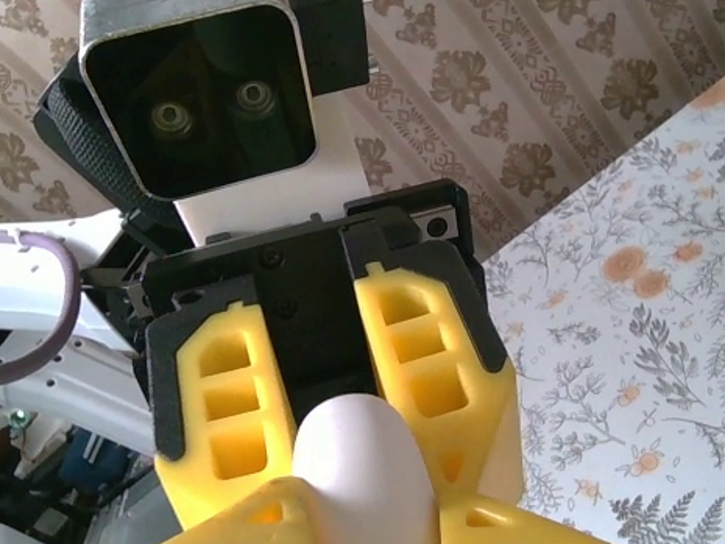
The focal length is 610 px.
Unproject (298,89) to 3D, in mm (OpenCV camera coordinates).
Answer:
(-13, -38, 129)

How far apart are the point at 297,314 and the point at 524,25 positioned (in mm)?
584

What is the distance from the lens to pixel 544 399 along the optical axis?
1.633 ft

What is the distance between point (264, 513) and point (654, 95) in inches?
29.08

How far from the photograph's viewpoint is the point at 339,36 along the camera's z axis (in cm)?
13.6

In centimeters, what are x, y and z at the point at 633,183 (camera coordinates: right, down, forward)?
(26.8, -8.8, 59.7)

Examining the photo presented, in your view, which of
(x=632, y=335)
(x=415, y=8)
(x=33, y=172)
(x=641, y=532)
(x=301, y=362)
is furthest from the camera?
(x=33, y=172)

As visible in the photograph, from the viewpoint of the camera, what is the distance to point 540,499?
44.0 cm

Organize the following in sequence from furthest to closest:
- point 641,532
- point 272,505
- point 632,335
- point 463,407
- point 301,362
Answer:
1. point 632,335
2. point 641,532
3. point 301,362
4. point 463,407
5. point 272,505

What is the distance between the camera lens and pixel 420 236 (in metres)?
0.153

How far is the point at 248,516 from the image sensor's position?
7.9 centimetres

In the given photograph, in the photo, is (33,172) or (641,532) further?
(33,172)

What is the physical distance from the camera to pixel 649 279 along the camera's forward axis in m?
0.504

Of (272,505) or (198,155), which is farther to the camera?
(198,155)

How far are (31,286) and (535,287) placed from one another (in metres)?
0.441

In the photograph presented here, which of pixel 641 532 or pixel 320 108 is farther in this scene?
pixel 641 532

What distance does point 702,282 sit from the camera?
46.4 cm

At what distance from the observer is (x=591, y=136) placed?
709 mm

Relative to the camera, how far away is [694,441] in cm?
38.8

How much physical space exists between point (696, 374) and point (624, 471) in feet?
0.278

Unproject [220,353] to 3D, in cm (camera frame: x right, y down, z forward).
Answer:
(-3.0, 1.7, 13.1)

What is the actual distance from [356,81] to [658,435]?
368 millimetres

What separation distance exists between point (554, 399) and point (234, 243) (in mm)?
399
